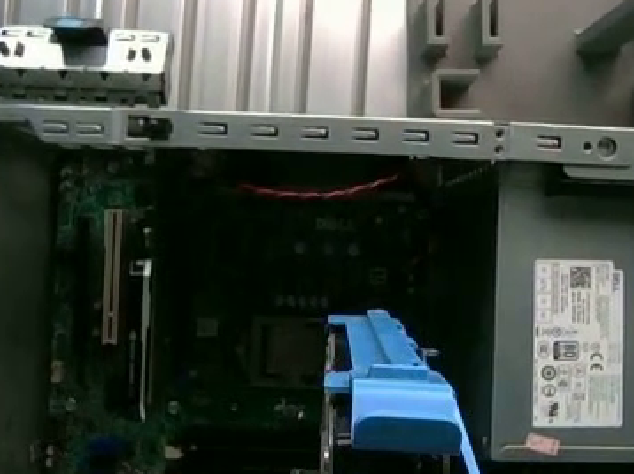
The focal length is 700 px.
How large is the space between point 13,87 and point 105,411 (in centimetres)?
21.6

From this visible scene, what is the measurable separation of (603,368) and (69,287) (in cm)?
32.4

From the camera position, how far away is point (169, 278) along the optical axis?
0.426 meters

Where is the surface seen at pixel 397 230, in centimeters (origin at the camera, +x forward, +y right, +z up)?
(45.8, 5.3, 0.4)

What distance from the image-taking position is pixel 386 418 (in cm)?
10.9

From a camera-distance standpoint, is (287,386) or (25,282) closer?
(25,282)

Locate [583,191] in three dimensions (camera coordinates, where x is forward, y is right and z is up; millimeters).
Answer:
(318, 123, 21)

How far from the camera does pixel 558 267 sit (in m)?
0.320

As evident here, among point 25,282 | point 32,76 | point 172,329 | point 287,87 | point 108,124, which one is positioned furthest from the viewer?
point 287,87

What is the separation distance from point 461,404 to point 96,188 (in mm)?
265

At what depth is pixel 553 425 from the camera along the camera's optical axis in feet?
1.051

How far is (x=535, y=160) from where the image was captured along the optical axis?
306 millimetres

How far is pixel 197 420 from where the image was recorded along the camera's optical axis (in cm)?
45.8

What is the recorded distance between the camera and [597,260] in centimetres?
32.0

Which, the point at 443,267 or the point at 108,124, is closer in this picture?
the point at 108,124

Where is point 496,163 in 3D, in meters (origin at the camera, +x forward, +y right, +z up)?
(0.322, 0.084, 0.034)

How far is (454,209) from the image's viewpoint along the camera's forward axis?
0.426 meters

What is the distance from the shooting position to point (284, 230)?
458mm

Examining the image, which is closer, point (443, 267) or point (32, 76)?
point (32, 76)

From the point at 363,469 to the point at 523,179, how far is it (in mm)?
230

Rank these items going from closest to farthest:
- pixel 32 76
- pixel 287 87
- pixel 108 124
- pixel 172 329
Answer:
1. pixel 108 124
2. pixel 32 76
3. pixel 172 329
4. pixel 287 87

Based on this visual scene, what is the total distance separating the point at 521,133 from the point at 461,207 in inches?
3.98

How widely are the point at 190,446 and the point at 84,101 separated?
0.228m
